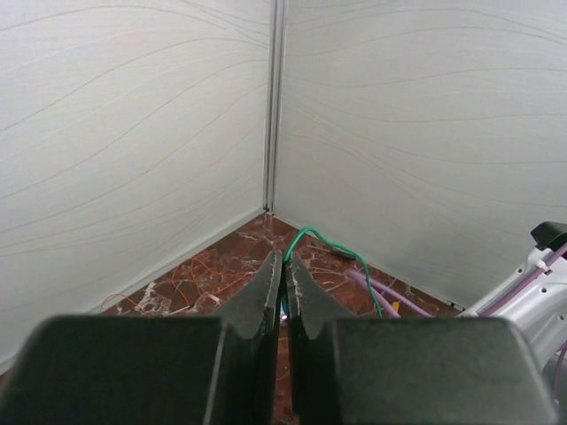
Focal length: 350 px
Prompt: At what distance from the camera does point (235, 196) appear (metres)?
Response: I'd say 1.055m.

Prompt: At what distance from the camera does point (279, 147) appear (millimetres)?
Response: Roughly 1078mm.

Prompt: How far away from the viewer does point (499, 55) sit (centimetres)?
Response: Somewhere near 64.6cm.

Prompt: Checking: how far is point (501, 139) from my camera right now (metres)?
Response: Maybe 0.701m.

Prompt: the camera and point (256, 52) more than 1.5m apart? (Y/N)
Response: N

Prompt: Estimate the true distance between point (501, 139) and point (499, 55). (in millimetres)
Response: Roughly 162mm in a straight line.

